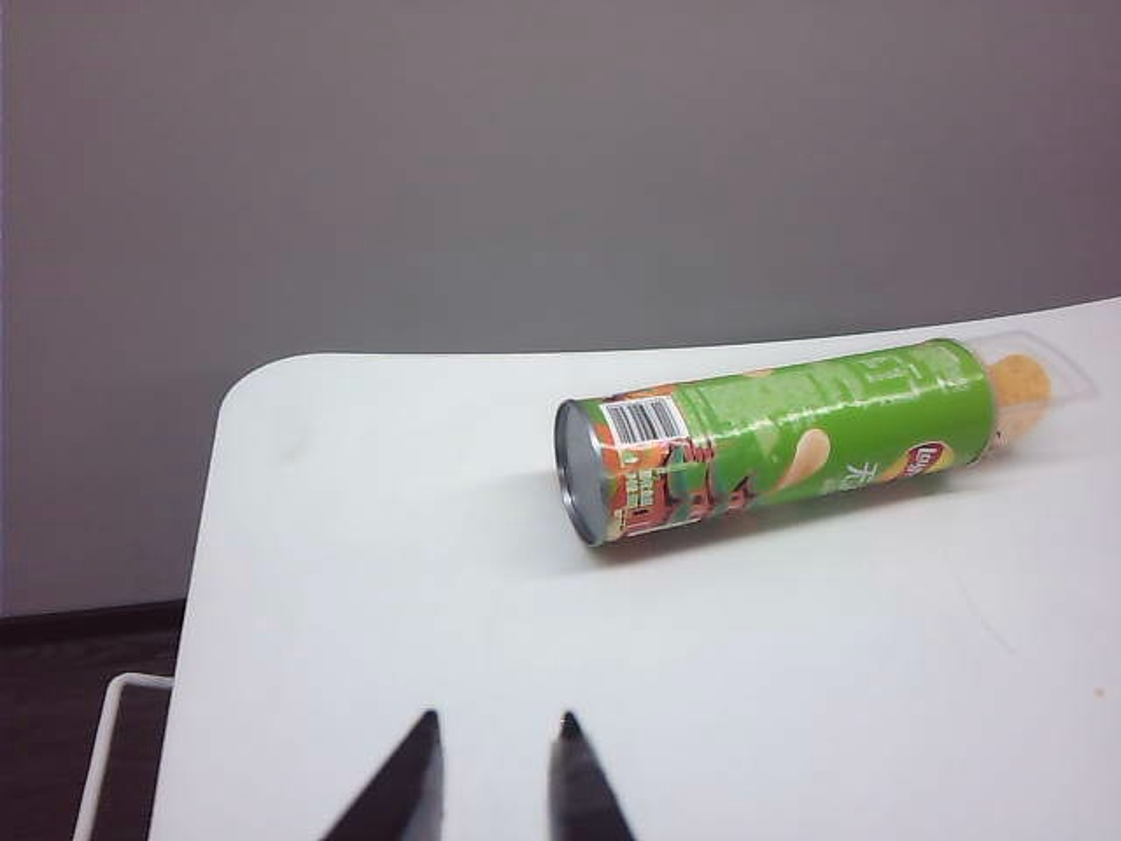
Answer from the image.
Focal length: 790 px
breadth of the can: 6.0 centimetres
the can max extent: 20.9 centimetres
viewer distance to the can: 32.9 centimetres
